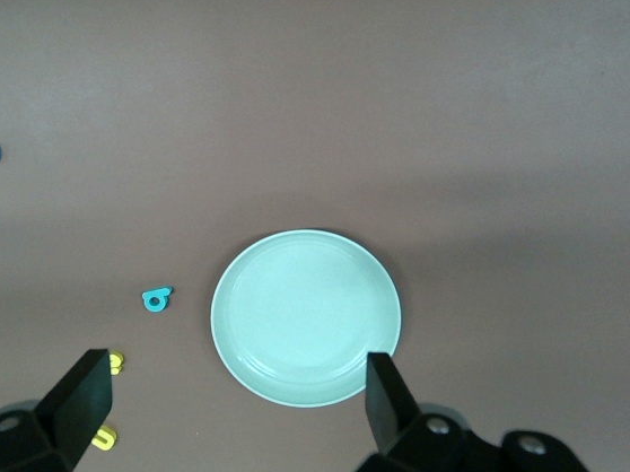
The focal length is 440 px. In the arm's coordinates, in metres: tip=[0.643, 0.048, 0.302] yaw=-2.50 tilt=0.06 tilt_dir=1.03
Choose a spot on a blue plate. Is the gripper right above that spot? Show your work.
Blue plate: at (305, 302)
Where the gripper would land: (274, 219)
Gap right in the image ~ 0.033 m
Gap up in the image ~ -0.092 m
Image right, in the arm's axes = (cos(yaw), sin(yaw)) = (cos(-2.50), sin(-2.50)) = (-0.801, -0.598)
Image up, in the arm's axes = (-sin(yaw), cos(yaw)) = (0.598, -0.801)
Move = gap right * image right + gap up * image up = 0.033 * (-0.801, -0.598) + (-0.092) * (0.598, -0.801) = (-0.081, 0.054) m
New position = tip + move = (0.643, 0.048) + (-0.081, 0.054) = (0.562, 0.102) m
Distance to move = sqrt((-0.081)**2 + 0.054**2) = 0.097 m
Lined up (within 0.02 m)? 0.097 >= 0.02, so no
